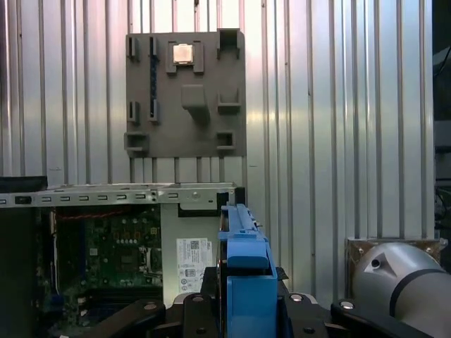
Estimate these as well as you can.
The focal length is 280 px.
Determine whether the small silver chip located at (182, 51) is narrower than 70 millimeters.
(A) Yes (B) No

(A)

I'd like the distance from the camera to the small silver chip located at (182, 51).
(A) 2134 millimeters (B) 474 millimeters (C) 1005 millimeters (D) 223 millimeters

(B)

